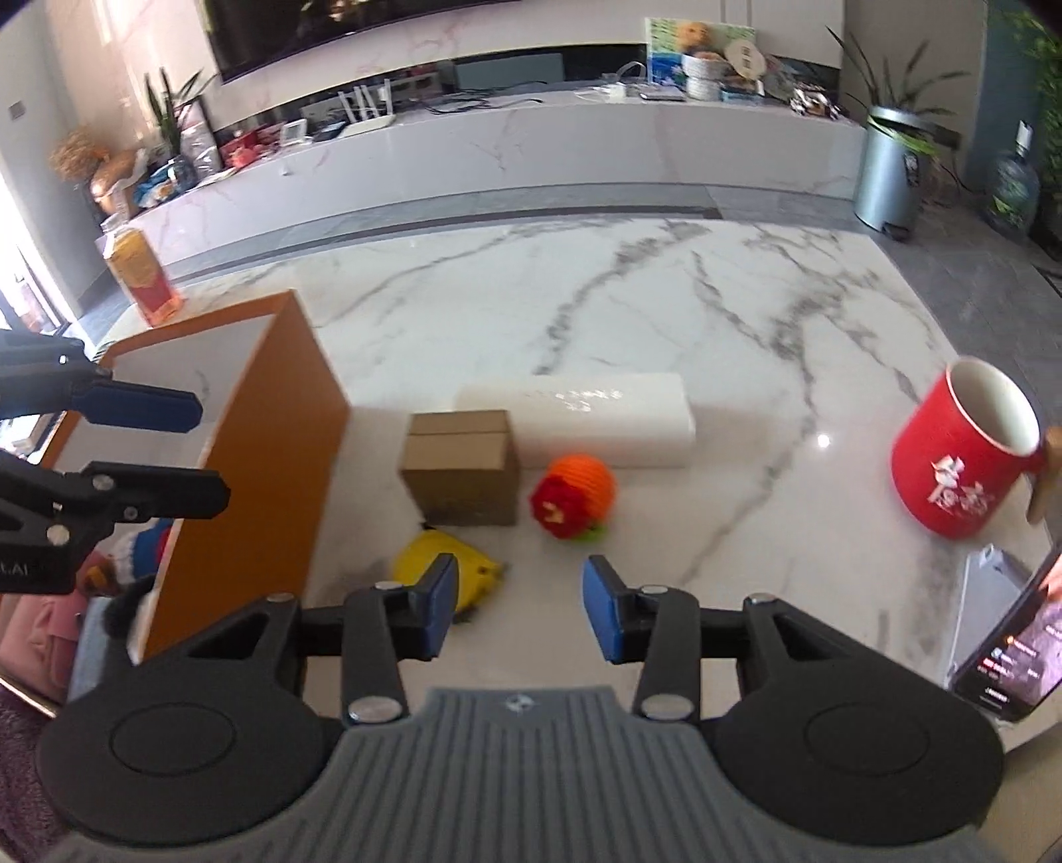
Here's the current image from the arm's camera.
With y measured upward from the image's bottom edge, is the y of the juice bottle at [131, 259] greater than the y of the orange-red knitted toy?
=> yes
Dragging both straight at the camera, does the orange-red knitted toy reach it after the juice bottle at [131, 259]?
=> no
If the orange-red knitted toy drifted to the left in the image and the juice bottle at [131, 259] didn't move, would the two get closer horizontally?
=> yes
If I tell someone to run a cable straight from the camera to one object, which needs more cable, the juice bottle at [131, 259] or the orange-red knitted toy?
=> the juice bottle
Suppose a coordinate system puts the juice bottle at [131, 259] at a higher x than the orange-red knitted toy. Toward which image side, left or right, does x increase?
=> left
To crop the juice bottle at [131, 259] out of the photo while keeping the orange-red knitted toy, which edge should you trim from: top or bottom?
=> top
